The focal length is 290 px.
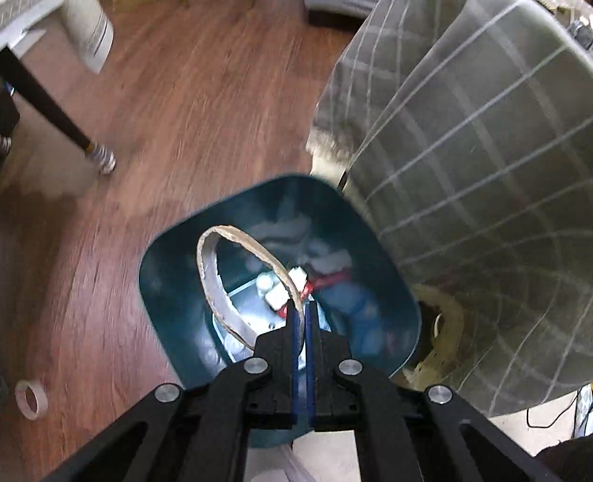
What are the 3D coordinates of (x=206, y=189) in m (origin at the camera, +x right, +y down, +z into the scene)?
(-0.192, -0.110, 0.595)

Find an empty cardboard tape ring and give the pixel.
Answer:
[210,267]

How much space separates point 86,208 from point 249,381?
2.215 ft

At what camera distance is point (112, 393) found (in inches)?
16.41

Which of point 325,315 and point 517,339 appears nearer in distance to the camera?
point 517,339

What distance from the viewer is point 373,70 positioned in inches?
8.96

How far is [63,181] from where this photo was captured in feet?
1.817

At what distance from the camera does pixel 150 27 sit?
836 millimetres

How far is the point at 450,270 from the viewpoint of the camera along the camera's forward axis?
21.0 centimetres

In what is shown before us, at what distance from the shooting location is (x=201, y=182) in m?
0.600

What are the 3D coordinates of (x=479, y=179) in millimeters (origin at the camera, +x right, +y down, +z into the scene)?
(100, -33, 134)

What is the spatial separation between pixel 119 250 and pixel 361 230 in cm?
49.1

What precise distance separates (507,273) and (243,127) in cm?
64.7

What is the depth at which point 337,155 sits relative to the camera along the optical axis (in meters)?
0.352

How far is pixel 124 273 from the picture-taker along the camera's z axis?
505mm

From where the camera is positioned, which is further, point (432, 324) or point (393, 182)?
point (432, 324)

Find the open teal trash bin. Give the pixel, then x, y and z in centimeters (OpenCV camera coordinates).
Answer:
(162, 272), at (-14.0, 3.3, 28.0)

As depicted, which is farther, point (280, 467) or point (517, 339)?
point (280, 467)

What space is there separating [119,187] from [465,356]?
707mm
